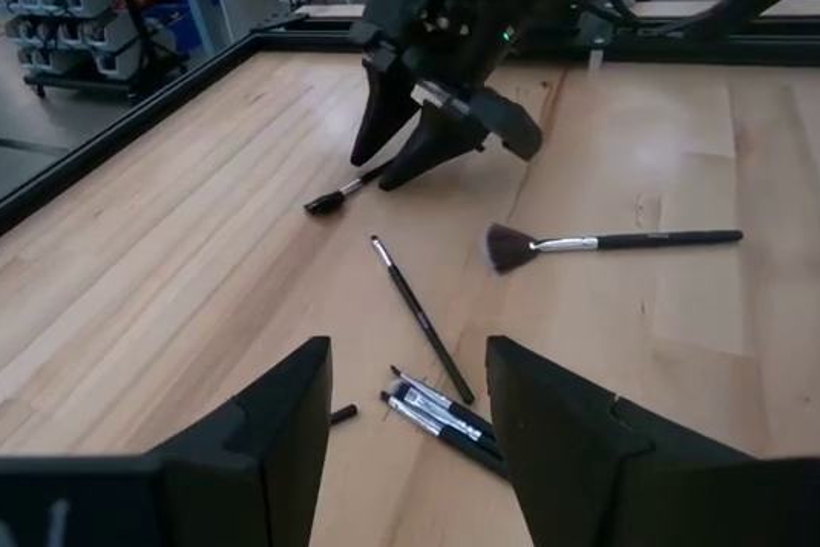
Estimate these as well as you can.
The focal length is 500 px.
the thin makeup brush at [403, 393] approach depth from the fingertips (centimetres): 11.6
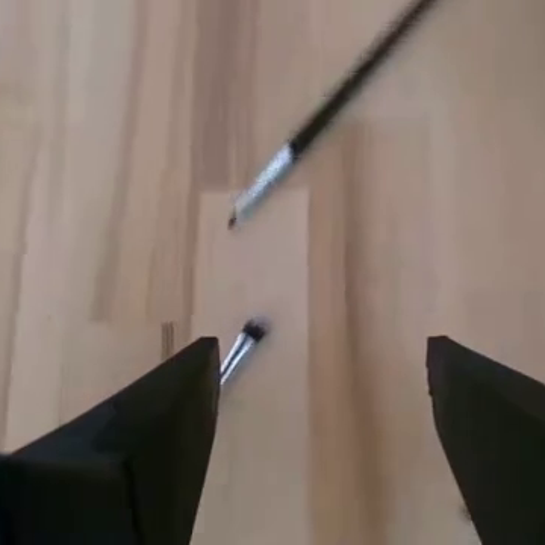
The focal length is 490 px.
the thin brush at [295, 149] approach depth from the fingertips (centimetres): 9.7
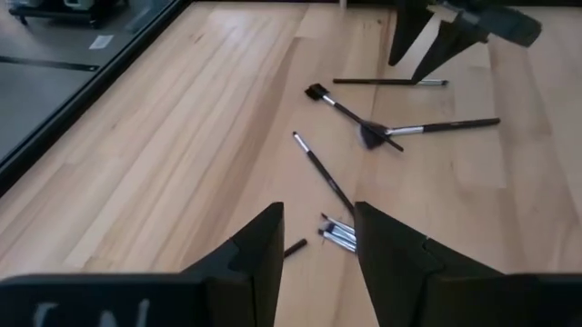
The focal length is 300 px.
the brush at [316, 92] approach depth from the fingertips (centimetres): 28.8
